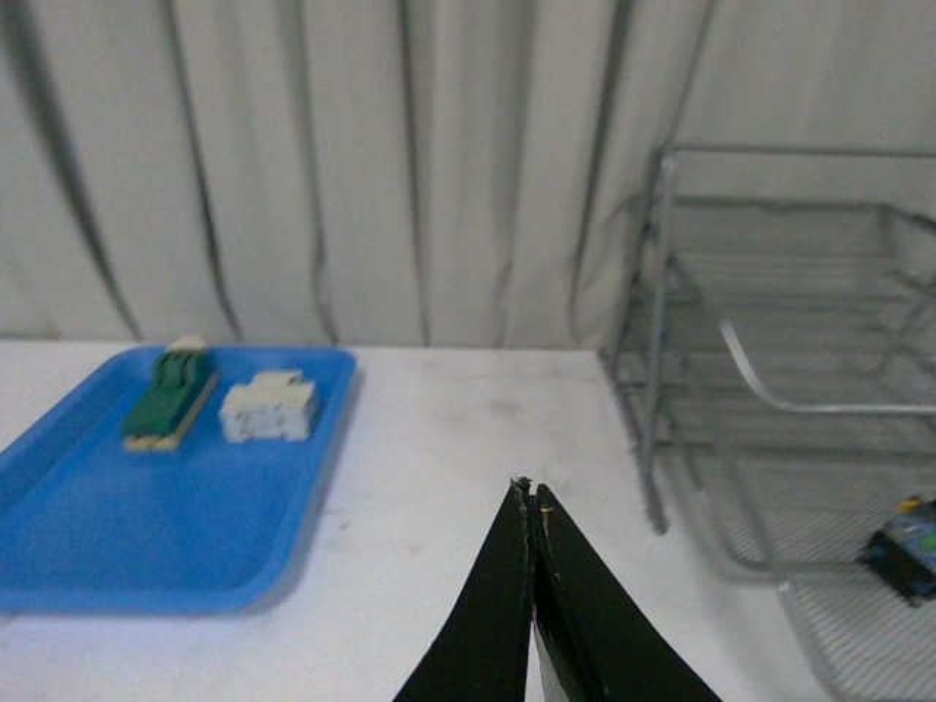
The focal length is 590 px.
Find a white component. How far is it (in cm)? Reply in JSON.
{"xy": [271, 408], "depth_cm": 51.9}
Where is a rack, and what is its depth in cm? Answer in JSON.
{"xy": [752, 376], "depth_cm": 33.2}
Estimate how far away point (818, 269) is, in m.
0.605
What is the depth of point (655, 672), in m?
0.061
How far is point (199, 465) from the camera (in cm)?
51.2
